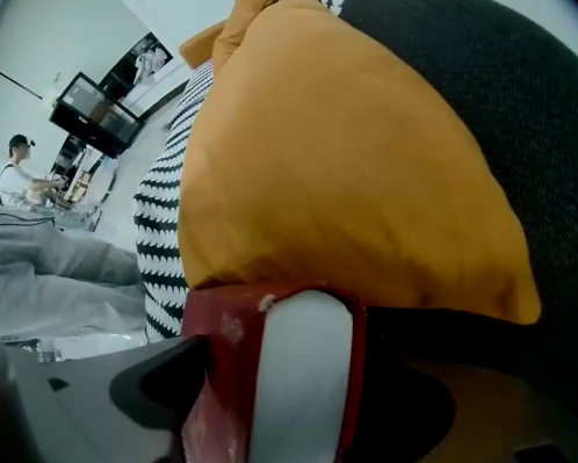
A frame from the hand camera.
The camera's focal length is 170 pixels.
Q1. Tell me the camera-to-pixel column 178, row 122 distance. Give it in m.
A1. 0.580 meters, roughly.

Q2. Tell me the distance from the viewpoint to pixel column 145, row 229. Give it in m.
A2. Approximately 0.350 meters.

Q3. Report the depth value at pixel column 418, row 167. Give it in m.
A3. Its depth is about 0.078 meters.

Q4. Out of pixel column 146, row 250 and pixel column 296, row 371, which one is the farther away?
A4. I think pixel column 146, row 250.

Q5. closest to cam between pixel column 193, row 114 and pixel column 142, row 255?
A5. Pixel column 142, row 255.

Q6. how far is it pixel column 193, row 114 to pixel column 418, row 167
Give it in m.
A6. About 0.751 meters, straight-line.

